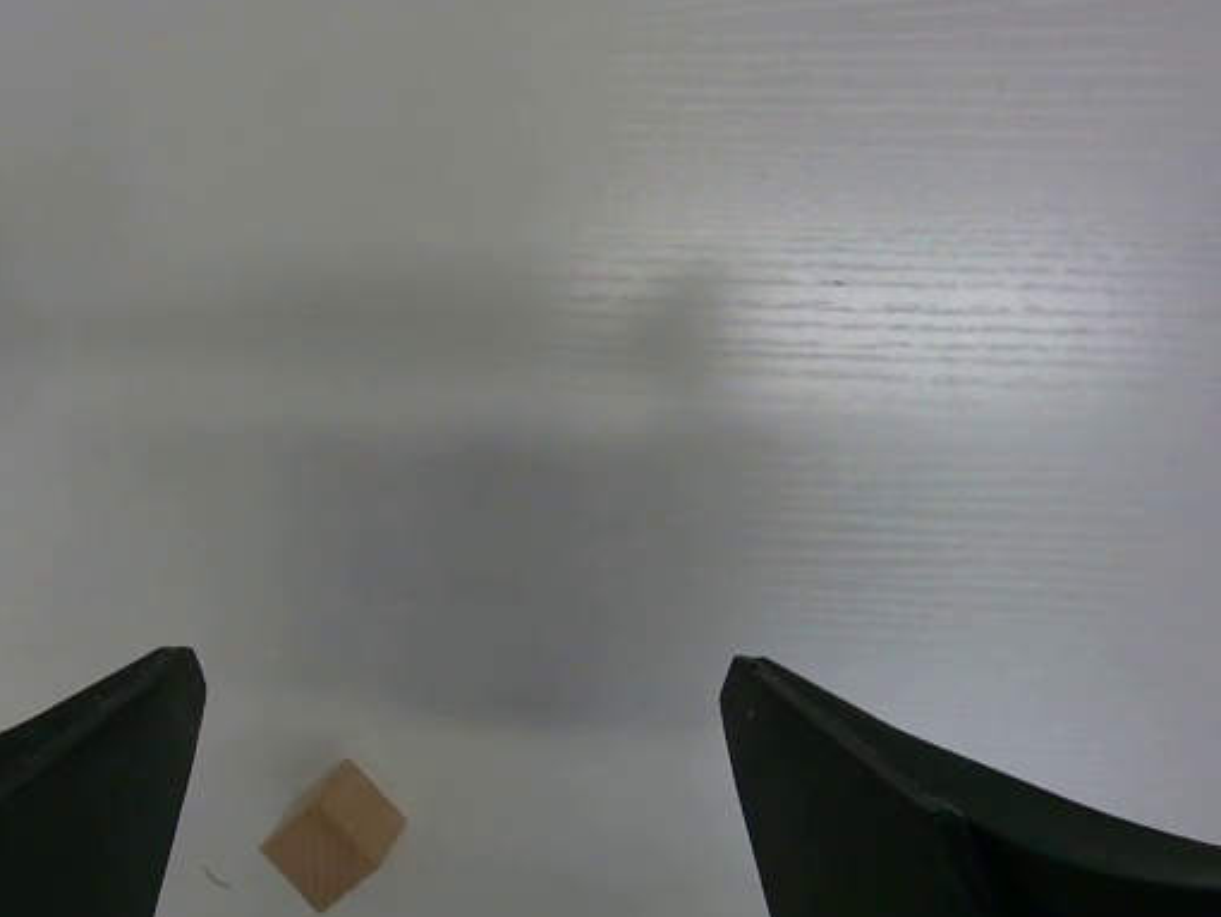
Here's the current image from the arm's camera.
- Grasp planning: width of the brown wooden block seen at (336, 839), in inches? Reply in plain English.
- Close to 1.6 inches.
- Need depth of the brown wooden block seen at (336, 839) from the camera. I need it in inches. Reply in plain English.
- 11.5 inches or so.
